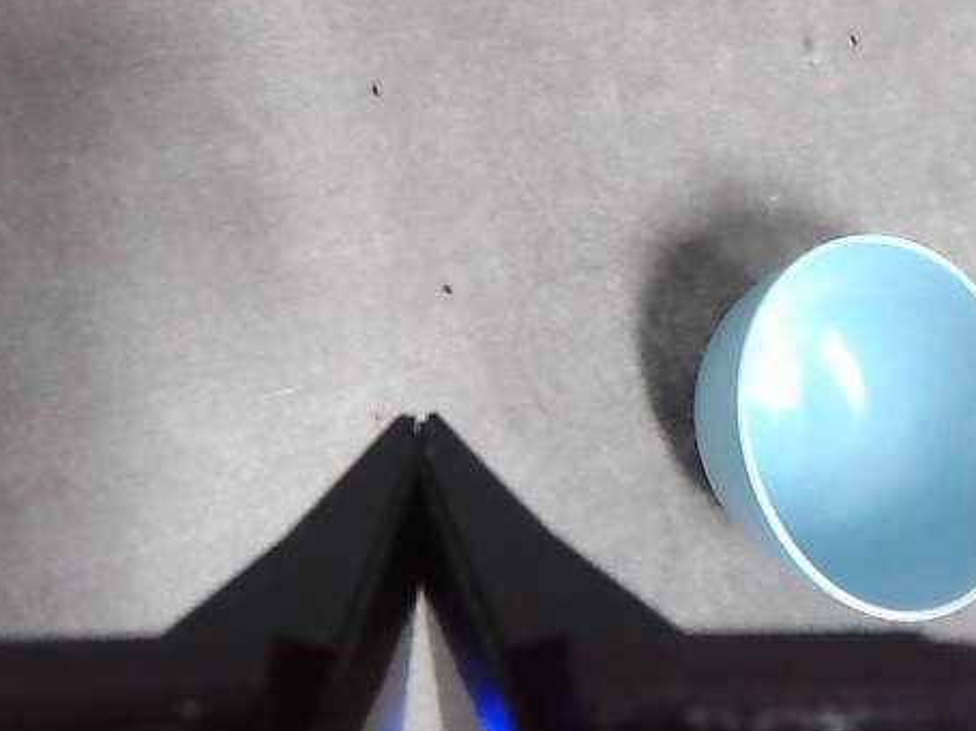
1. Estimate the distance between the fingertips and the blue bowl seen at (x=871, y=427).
About 29.5 centimetres.
